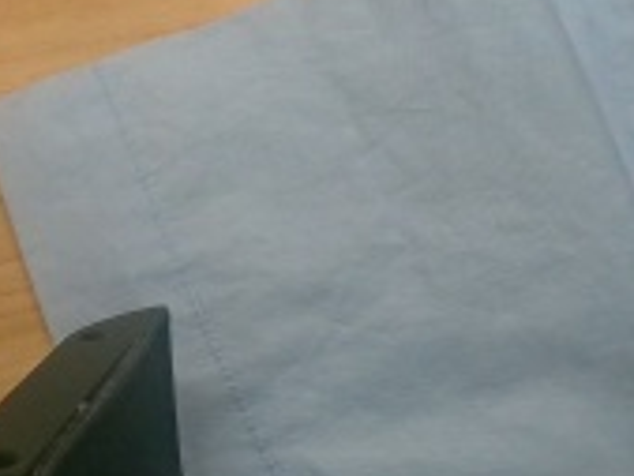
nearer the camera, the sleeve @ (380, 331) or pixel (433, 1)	The sleeve @ (380, 331)
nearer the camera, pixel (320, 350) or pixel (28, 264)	Pixel (320, 350)
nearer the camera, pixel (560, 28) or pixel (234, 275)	Pixel (234, 275)
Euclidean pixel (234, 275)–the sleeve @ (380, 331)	2.0 cm
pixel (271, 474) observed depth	9.0 cm
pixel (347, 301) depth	9.9 cm
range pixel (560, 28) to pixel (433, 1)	2.0 cm
